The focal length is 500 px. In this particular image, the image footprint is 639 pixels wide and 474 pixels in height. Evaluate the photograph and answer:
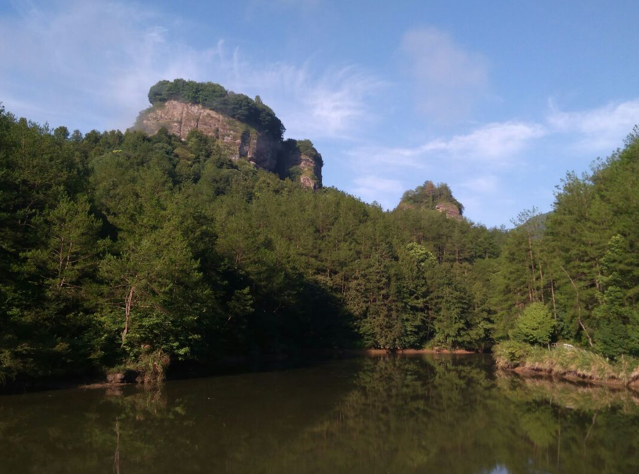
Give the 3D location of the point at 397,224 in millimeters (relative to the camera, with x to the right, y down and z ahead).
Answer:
(12141, -1879, 77114)

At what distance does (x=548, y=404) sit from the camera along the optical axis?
23031 mm

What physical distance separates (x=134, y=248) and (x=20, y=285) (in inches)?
234

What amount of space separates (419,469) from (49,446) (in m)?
10.0

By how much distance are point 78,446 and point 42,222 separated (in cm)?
1624

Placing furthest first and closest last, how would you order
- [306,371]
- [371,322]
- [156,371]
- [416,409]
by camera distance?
[371,322] > [306,371] > [156,371] > [416,409]

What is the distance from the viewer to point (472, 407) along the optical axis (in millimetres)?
21733

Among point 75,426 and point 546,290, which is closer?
point 75,426

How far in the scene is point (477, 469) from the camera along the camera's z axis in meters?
12.7

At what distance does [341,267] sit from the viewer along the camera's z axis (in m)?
59.4

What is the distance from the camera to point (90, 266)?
26812 mm

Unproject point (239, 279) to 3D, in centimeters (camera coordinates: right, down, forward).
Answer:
(-669, 361, 4194)

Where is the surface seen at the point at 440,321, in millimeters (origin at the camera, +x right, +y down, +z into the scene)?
(14239, 9933, 58305)

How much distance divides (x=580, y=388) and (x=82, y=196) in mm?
30415

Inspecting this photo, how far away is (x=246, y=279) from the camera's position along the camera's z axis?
4309 cm

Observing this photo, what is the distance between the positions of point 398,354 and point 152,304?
34644mm

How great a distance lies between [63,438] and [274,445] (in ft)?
20.1

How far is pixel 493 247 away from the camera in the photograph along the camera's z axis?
77.9 metres

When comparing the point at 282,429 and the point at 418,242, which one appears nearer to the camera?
the point at 282,429

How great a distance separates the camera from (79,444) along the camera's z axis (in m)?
14.1

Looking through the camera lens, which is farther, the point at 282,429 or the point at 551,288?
the point at 551,288

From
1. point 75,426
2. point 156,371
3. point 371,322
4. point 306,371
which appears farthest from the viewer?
point 371,322

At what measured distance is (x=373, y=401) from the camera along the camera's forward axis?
22.9 meters
